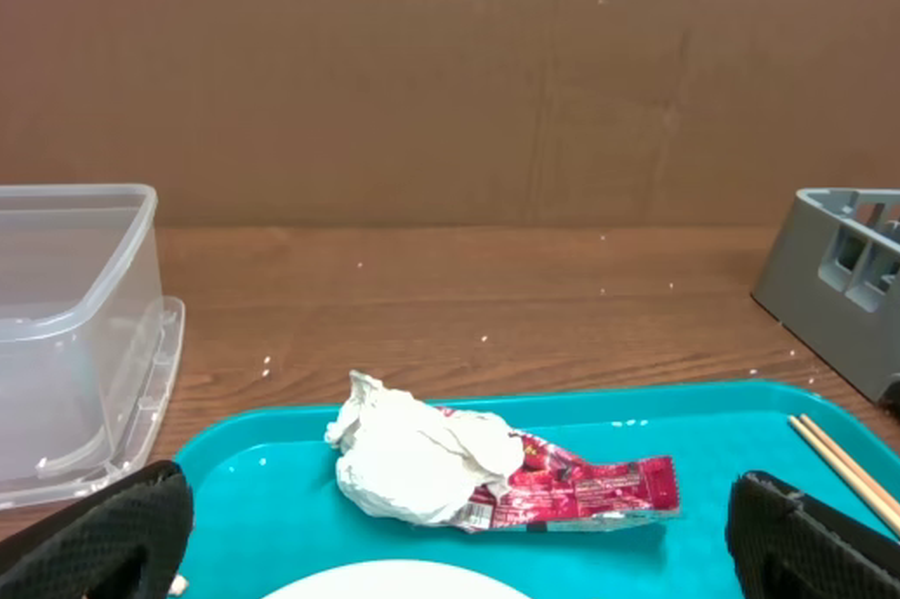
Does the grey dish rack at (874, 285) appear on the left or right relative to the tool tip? Right.
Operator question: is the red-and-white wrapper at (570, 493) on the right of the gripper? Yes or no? Yes.
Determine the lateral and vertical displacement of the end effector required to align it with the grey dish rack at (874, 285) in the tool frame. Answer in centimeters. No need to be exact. Right 31 centimeters and down 10 centimeters.
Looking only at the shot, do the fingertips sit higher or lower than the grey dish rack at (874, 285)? Lower.
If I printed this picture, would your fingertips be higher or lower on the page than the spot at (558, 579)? Higher.
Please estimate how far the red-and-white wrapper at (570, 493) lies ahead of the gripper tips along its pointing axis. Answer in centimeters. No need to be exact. 14 centimeters.
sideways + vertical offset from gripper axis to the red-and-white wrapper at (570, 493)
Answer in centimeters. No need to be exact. Right 5 centimeters and down 14 centimeters.
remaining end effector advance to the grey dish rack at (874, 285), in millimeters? 305 millimeters.
